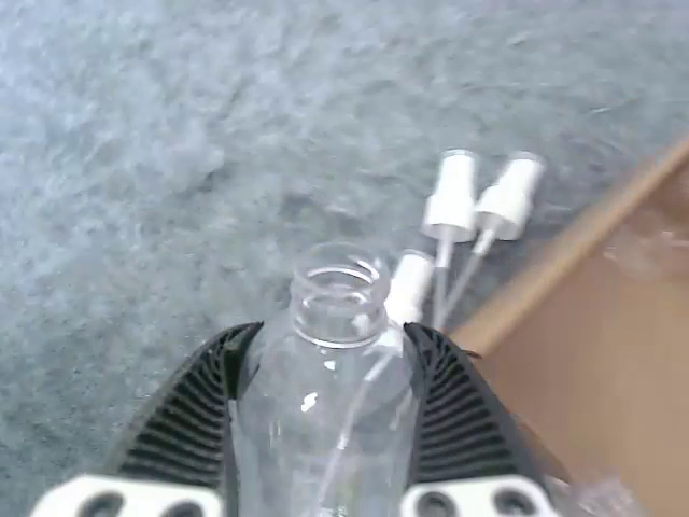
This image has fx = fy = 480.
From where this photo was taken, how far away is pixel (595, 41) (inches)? 16.3 inches.
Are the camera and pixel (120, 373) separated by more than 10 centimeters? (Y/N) Y.
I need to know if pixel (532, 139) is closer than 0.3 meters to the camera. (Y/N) N.
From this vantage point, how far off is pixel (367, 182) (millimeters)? 338 millimeters.
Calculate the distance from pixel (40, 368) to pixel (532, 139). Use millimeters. 363 millimeters.
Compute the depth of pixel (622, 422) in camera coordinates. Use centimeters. 29.7 centimeters.
